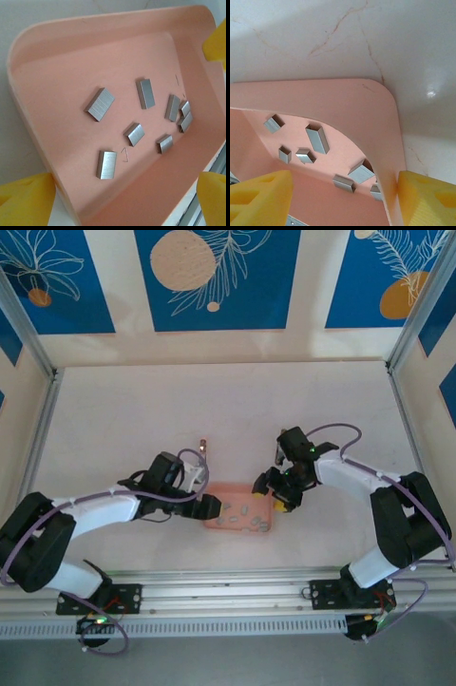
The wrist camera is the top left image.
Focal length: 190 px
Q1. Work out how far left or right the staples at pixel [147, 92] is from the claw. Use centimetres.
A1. 1.9 centimetres to the right.

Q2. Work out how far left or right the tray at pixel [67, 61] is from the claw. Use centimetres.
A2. 3.8 centimetres to the left.

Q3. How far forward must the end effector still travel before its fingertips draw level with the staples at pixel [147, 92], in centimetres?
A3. 8.7 centimetres.

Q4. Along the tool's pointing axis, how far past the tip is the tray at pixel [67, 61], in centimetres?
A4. 5.3 centimetres.

